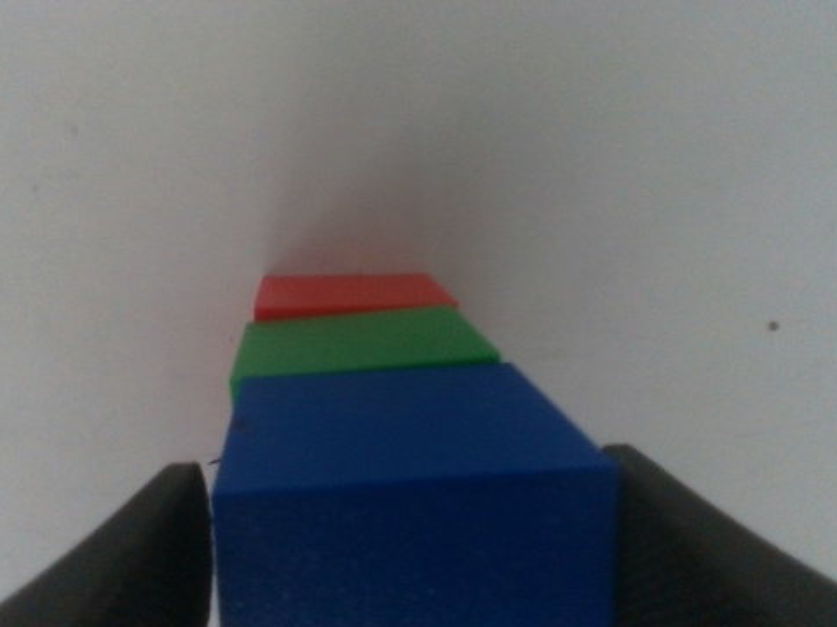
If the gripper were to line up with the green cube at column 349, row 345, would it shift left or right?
I'm going with left.
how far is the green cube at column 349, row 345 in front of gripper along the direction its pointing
About 67 mm along the axis.
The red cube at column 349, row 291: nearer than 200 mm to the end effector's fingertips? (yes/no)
Yes.
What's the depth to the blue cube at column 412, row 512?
Its depth is about 112 mm.
